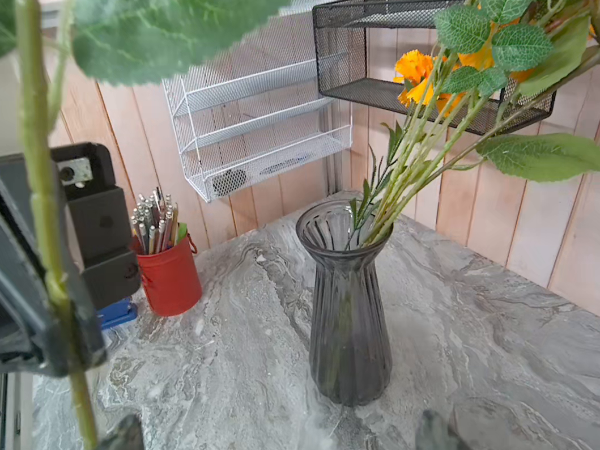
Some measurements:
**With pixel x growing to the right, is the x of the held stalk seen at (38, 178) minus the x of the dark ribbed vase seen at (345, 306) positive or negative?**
negative

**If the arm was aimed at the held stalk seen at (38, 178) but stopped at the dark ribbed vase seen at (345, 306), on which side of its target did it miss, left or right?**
right

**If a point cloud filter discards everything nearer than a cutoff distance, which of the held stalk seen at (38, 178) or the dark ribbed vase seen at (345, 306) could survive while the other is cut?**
the dark ribbed vase

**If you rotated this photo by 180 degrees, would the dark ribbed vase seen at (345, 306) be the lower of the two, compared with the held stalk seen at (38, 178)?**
no

